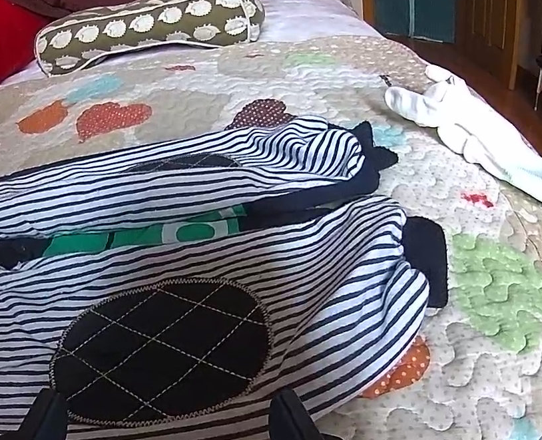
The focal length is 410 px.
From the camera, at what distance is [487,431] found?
0.484 feet

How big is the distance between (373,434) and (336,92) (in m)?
0.357

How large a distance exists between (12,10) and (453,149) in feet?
2.991

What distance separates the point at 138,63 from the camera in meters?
0.612

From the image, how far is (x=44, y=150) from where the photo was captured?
1.237ft

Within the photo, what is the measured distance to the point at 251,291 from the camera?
0.670 ft

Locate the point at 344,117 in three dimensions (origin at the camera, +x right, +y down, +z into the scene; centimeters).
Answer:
(7.3, -9.8, 38.0)

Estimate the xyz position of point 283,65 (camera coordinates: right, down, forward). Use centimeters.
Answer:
(2.5, -20.7, 52.6)

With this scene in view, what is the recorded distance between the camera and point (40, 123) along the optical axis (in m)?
0.444

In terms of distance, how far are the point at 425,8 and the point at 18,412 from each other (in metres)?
3.419

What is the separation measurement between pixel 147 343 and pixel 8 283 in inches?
4.22

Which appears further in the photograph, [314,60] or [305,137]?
[314,60]

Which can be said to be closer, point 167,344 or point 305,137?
point 167,344

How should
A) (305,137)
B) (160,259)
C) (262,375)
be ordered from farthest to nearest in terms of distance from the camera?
(305,137), (160,259), (262,375)

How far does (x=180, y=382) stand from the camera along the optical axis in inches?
6.44

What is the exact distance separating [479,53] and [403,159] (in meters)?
2.794

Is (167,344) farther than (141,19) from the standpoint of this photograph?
No

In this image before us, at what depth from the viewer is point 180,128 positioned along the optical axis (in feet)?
1.288

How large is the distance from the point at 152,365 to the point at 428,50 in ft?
9.945

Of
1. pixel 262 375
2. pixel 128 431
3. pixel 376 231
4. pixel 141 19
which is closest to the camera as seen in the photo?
pixel 128 431

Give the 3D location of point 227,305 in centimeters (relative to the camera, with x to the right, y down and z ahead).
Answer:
(-2.1, 4.2, 19.8)

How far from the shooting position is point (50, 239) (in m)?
0.237

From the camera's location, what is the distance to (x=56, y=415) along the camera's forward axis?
0.086m
